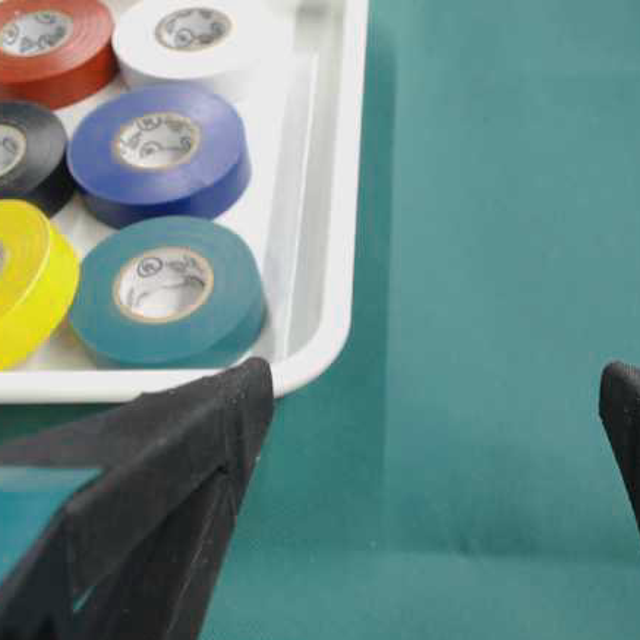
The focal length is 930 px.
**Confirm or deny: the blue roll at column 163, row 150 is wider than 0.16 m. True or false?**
false

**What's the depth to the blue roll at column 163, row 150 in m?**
0.42 m

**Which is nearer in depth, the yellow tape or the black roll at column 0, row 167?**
the yellow tape

